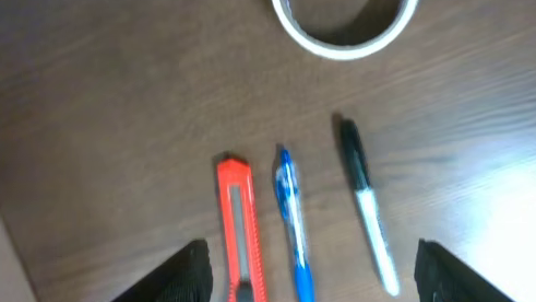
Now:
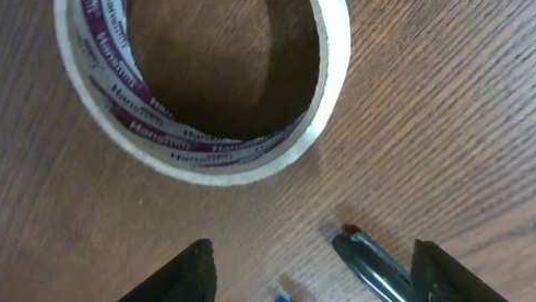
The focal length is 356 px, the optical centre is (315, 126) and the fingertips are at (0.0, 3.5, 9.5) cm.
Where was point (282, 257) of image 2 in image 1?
[299, 126]
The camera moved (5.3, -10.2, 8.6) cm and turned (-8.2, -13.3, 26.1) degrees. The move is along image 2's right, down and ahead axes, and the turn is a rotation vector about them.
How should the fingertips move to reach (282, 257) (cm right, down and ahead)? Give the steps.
Same point in image 1: (299, 126)
Lens distortion: small
Without the rotation = (299, 126) rotated by (8.2, 13.3, -26.1) degrees = (370, 64)
Parallax in y = 64 - 257 = -193 px
Pixels from centre = 64 - 126 = -62 px
Depth = (focal length · move down - pixels from centre · move ahead) / parallax = (356 · (-10.2) - (-62) · 8.6) / (-193) = (-3631.2 - (-533.2)) / (-193) = -3098 / (-193) = 16.1 cm
Right of the camera = (x - centre x) · depth / focal length = (282 - 315) · 16.1 / 356 = -1.5 cm
Down from the camera = (y - centre y) · depth / focal length = (257 - 126) · 16.1 / 356 = 5.9 cm
From the fingertips = (right, down, depth) - fingertips = (-1.5, 5.9, 16.1) - (0.0, 3.5, 9.5) = (-1.5, 2.4, 6.6) cm
Between the fingers? no
